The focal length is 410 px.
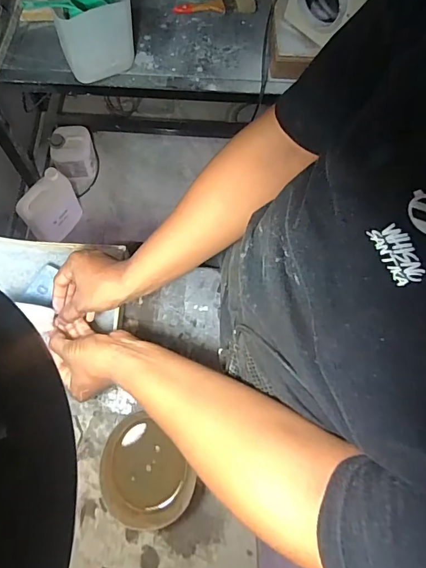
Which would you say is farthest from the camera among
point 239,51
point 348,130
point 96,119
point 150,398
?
point 96,119

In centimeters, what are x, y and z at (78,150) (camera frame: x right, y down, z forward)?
(-45.8, -45.6, 130.1)

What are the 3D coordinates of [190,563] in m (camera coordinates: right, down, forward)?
(-0.038, 0.336, 0.645)

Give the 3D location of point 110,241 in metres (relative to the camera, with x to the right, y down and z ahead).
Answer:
(-0.375, -0.163, 1.485)

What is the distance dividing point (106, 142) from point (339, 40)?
1.244 meters

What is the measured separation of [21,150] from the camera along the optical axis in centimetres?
107.2

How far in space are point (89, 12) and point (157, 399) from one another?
2.107ft

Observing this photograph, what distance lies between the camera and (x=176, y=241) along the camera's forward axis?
0.475 meters

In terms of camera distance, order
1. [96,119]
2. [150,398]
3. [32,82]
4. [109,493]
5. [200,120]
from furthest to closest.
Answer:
1. [200,120]
2. [96,119]
3. [32,82]
4. [109,493]
5. [150,398]

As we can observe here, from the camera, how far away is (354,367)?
31.7 centimetres

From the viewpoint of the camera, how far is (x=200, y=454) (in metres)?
0.420

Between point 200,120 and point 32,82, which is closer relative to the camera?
point 32,82

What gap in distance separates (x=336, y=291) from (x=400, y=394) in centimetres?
8.1

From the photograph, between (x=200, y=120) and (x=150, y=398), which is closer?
(x=150, y=398)

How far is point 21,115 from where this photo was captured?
1.247m

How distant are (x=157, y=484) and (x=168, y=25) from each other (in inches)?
34.72

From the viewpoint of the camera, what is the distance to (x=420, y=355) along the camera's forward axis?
27.9 centimetres

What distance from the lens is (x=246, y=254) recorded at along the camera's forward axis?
423 millimetres

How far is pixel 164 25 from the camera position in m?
0.848

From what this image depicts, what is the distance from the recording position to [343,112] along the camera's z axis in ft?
1.216

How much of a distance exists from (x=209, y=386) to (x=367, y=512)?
176 millimetres

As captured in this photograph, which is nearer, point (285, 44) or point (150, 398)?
point (150, 398)

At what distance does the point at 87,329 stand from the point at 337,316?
373mm
